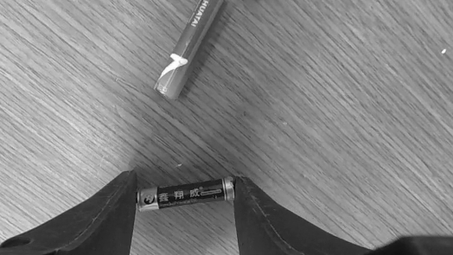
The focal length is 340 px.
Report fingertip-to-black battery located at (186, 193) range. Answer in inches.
0.2 in.
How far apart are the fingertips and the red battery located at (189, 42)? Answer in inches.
2.3 in.
